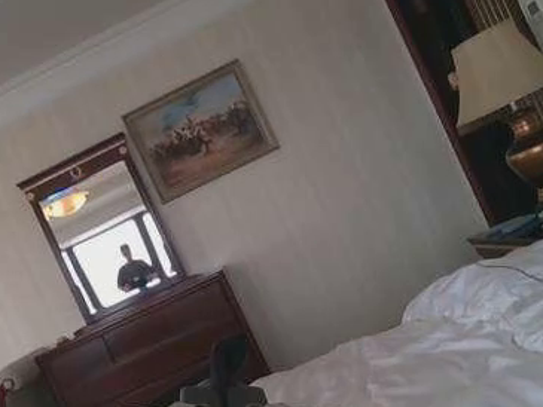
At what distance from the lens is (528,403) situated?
0.88 m

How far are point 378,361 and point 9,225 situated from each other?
9.379ft

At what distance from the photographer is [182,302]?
3131mm

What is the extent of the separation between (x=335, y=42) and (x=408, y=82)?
504 mm

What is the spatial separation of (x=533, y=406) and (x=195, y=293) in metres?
2.41

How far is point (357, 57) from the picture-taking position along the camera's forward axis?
12.318 ft

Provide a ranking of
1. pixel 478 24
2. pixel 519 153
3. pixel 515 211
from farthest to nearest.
1. pixel 515 211
2. pixel 478 24
3. pixel 519 153

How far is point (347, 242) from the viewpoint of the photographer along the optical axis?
145.60 inches

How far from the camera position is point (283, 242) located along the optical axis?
367.6cm

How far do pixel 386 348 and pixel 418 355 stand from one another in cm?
19.8

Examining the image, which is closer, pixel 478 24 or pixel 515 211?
pixel 478 24

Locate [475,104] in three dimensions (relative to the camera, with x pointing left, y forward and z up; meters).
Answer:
(-0.779, 2.433, 0.375)

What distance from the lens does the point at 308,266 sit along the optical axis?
3.68 m

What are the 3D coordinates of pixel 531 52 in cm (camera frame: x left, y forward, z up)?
(-94.4, 235.1, 54.6)

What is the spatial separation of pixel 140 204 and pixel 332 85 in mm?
1383

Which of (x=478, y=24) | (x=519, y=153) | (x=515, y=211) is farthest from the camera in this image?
(x=515, y=211)

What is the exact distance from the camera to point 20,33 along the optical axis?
309.8 cm

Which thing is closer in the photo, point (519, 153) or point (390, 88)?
point (519, 153)

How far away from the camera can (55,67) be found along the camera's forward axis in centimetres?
361.5

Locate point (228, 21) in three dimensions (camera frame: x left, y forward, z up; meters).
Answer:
(0.275, 3.716, 1.115)

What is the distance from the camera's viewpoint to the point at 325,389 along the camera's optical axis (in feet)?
4.50

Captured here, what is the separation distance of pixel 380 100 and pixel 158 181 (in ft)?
4.73
